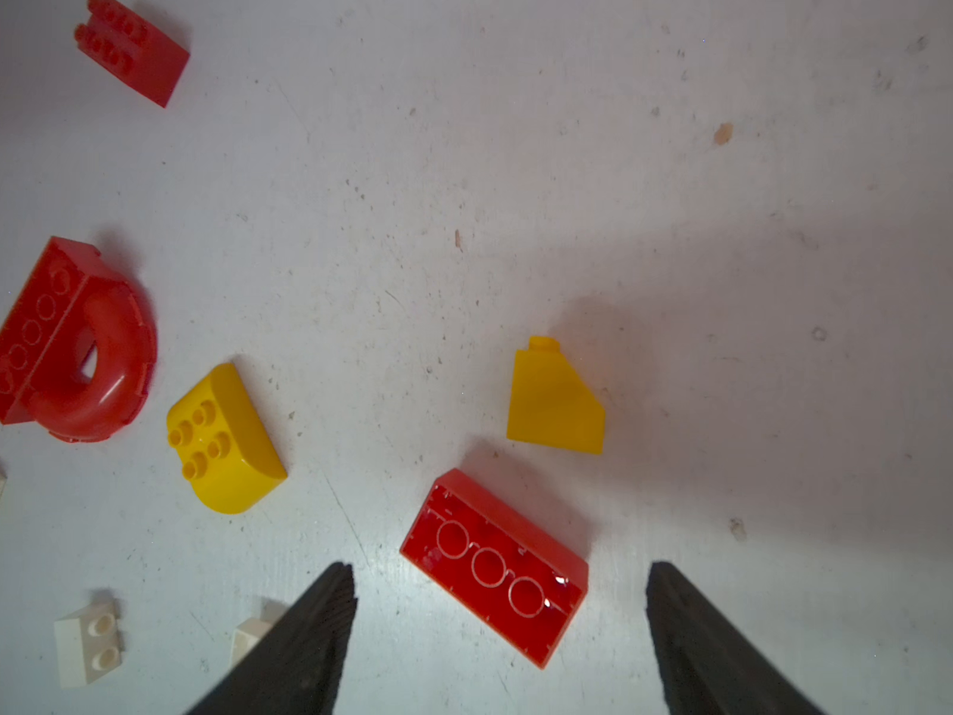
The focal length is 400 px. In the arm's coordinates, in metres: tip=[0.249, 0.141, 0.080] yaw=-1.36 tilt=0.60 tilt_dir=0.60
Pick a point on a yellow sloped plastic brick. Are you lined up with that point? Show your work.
Yellow sloped plastic brick: pixel (556, 400)
Where the gripper would land if lowered straight down: (544, 504)
Error right in the picture ≈ 0.009 m
Error up in the picture ≈ 0.041 m
Picture right, in the arm's axes = (cos(yaw), sin(yaw)) = (cos(-1.36), sin(-1.36)) = (0.209, -0.978)
Picture up, in the arm's axes = (-sin(yaw), cos(yaw)) = (0.978, 0.209)
Move = error right * picture right + error up * picture up = 0.009 * (0.209, -0.978) + 0.041 * (0.978, 0.209) = (0.042, 0.000) m
Target = tip + move = (0.249, 0.141) + (0.042, 0.000) = (0.291, 0.141) m
Distance to move = sqrt(0.042^2 + 0.000^2) = 0.042 m
Lined up (within 0.02 m)? 0.042 >= 0.02, so no
